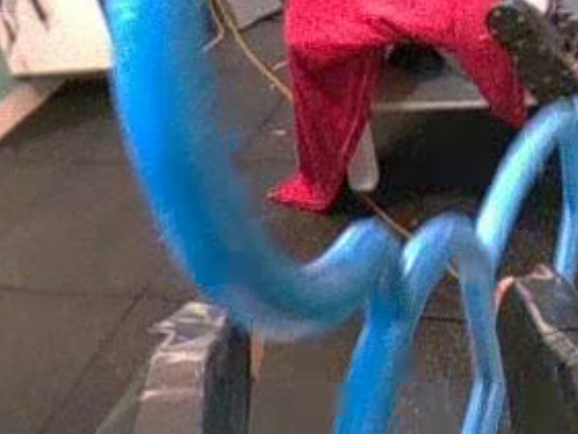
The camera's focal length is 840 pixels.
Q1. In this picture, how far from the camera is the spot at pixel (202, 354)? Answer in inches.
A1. roughly 3.2 in

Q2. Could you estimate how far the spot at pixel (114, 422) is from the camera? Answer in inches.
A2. roughly 3.1 in

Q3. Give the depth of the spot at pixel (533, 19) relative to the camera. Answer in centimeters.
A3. roughly 101.2 cm

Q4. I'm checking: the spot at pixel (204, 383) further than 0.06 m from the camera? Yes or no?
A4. yes

